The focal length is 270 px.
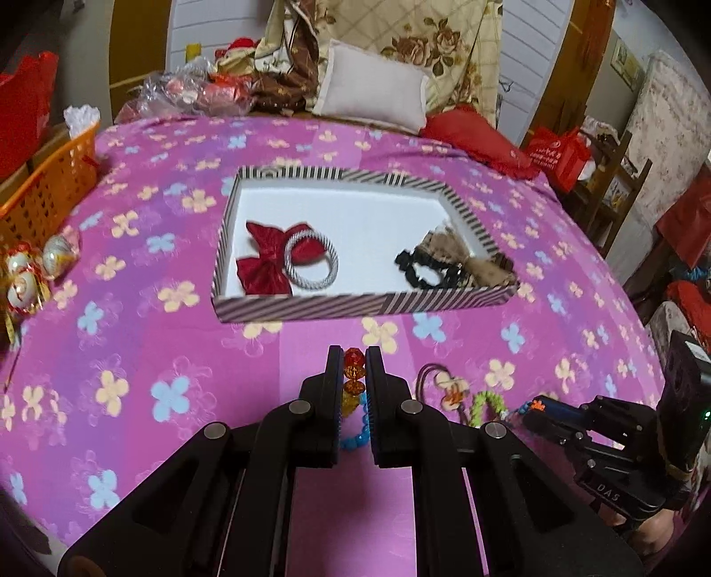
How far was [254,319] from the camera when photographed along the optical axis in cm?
22.2

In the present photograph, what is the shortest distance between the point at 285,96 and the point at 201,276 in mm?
747

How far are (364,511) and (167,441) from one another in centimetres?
15.1

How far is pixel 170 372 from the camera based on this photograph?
0.180 metres

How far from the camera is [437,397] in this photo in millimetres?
215

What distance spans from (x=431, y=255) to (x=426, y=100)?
3.104ft

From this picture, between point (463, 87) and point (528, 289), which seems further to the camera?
point (463, 87)

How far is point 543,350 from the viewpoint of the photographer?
0.896 feet

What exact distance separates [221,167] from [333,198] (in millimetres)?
208

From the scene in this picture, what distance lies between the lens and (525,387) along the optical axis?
235mm

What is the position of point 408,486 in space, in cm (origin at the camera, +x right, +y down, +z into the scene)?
(4.2, 14.6, 16.2)

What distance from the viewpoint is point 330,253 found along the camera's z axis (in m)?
0.274

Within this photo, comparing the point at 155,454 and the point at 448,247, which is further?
the point at 448,247

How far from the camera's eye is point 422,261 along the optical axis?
12.31 inches

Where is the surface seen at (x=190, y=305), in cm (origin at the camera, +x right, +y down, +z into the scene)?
(-15.0, 1.4, 22.3)

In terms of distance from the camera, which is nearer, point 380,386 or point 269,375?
point 380,386

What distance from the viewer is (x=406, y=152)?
1.742 ft

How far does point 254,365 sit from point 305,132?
54.6 cm

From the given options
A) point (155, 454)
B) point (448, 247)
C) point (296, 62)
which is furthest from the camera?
point (296, 62)

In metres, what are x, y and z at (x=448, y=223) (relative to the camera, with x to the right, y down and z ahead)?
(0.150, -0.103, 0.396)

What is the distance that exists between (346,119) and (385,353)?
83.7 centimetres

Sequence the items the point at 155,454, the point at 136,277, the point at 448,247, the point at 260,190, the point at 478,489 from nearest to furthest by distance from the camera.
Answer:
the point at 478,489 < the point at 155,454 < the point at 136,277 < the point at 448,247 < the point at 260,190

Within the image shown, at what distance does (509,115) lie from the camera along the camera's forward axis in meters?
1.004
